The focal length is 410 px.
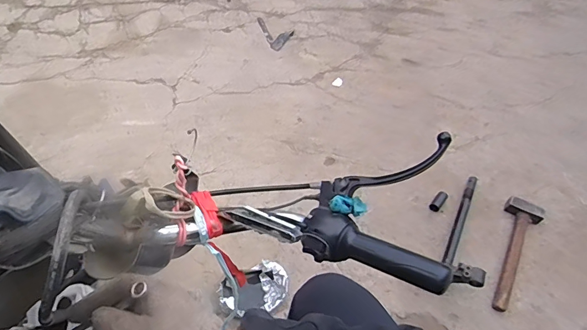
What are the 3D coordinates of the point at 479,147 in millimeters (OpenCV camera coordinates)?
(571, -51, 1368)

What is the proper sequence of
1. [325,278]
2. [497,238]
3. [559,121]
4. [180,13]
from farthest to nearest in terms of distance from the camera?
[180,13]
[559,121]
[497,238]
[325,278]

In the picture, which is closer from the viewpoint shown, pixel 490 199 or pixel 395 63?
pixel 490 199

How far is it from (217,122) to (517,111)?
101.1cm

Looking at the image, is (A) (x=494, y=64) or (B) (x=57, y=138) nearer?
(B) (x=57, y=138)

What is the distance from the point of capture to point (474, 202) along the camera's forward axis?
1263 millimetres

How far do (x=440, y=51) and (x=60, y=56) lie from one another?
55.89 inches

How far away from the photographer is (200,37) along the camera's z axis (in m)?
1.583

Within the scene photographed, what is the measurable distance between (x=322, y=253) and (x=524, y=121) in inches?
49.64

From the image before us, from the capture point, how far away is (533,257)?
1178 mm

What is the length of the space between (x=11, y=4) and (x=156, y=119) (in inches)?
37.85

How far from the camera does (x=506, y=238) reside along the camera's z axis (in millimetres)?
1206

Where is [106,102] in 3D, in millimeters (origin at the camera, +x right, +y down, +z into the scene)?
(-633, -212, 1338)

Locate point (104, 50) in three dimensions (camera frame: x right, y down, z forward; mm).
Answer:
(-704, -427, 1478)

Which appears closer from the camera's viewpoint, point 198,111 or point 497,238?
point 497,238

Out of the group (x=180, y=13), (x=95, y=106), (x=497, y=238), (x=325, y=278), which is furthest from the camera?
(x=180, y=13)

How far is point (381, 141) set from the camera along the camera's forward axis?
1356mm

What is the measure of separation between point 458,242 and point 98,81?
124.9cm

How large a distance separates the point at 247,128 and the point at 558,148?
0.989m

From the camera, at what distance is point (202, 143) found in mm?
1275

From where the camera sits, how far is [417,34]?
5.633 ft

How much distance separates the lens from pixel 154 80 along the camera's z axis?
1.415 metres

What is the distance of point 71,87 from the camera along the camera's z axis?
136.1cm
